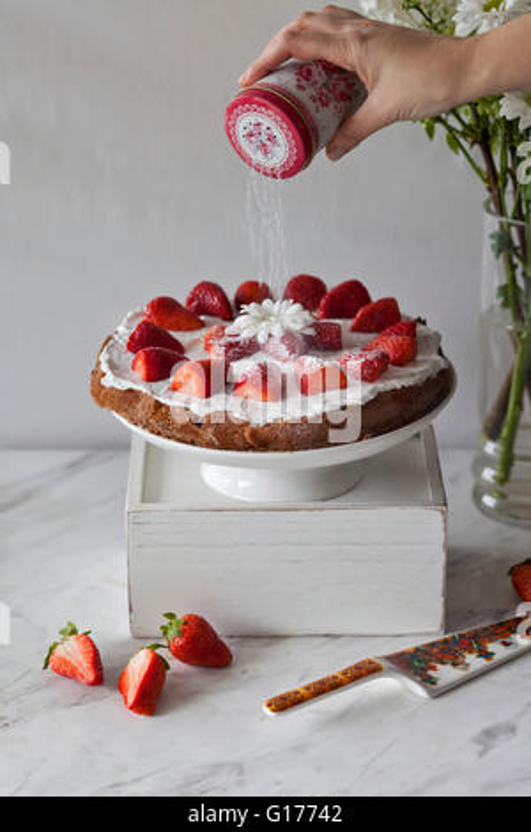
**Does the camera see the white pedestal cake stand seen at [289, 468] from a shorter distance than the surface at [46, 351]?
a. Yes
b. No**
a

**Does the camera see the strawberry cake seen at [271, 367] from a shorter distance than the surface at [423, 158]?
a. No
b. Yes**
b

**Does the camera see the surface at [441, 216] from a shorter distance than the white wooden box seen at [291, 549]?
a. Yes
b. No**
b

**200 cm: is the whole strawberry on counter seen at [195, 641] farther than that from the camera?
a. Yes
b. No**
b

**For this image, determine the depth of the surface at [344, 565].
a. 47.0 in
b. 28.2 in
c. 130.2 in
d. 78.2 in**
a

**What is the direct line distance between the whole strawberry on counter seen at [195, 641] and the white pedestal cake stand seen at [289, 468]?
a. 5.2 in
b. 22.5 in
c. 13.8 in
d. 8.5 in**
a

